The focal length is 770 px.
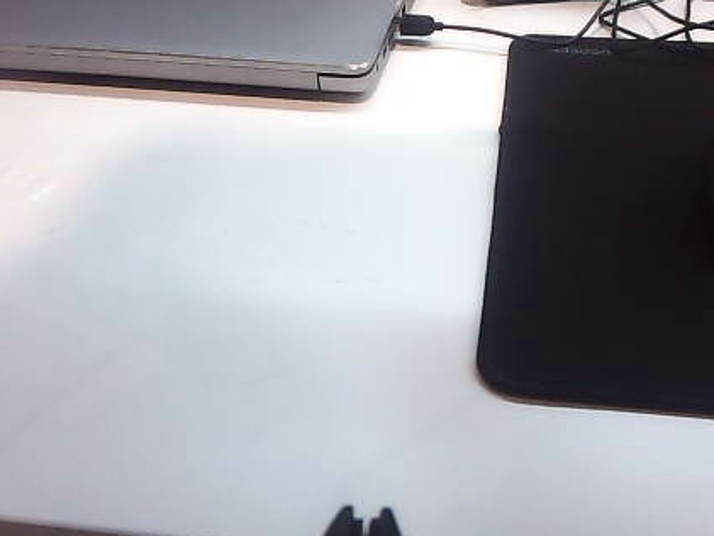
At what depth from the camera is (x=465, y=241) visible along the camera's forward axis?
31.8 centimetres

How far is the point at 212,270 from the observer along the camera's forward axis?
0.32m

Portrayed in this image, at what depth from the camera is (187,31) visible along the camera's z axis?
44.4cm

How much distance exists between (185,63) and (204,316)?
0.600ft

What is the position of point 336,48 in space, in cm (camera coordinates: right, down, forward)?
(-1.1, -12.0, 41.9)

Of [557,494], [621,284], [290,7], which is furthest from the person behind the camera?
[290,7]

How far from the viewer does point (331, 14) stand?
1.493 feet

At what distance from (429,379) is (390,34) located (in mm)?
255

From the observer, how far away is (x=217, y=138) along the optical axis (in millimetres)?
394

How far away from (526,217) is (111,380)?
17.2cm

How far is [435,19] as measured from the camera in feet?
1.52

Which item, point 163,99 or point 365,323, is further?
point 163,99

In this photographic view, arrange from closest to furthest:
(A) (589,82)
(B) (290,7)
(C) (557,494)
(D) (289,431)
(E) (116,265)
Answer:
(C) (557,494) < (D) (289,431) < (E) (116,265) < (A) (589,82) < (B) (290,7)

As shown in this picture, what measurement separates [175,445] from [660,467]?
149mm

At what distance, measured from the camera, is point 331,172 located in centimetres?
36.4

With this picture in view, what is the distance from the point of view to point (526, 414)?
0.25 meters

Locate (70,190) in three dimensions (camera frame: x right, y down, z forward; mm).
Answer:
(-129, -35, 365)

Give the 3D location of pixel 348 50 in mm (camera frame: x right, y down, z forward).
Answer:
(-5, -118, 417)

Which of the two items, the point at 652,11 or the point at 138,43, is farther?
the point at 652,11

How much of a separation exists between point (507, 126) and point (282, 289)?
151 millimetres

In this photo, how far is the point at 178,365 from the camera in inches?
10.92

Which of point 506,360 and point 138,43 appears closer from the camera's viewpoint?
point 506,360

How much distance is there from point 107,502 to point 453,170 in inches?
8.02
